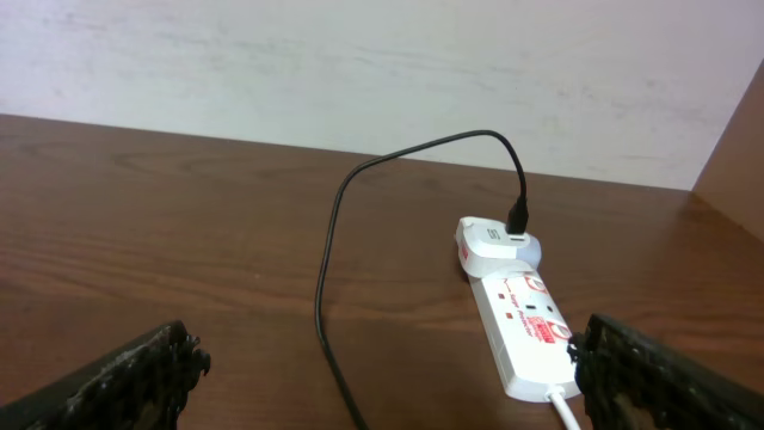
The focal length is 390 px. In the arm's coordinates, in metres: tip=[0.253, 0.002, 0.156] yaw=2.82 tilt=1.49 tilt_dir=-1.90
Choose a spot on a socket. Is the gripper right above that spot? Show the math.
Socket: at (518, 323)
Going straight down, the gripper lands: below the image
Error right in the image ≈ 0.120 m
Error up in the image ≈ 0.156 m
Image right, in the arm's axes = (cos(yaw), sin(yaw)) = (cos(2.82), sin(2.82)) = (-0.949, 0.316)
Image up, in the arm's axes = (-sin(yaw), cos(yaw)) = (-0.316, -0.949)
Move = error right * image right + error up * image up = 0.120 * (-0.949, 0.316) + 0.156 * (-0.316, -0.949) = (-0.163, -0.110) m
Goal = tip + move = (0.253, 0.002) + (-0.163, -0.110) = (0.090, -0.108) m
Distance to move = sqrt((-0.163)^2 + (-0.110)^2) = 0.197 m
Lined up (within 0.02 m)? 0.197 >= 0.02, so no
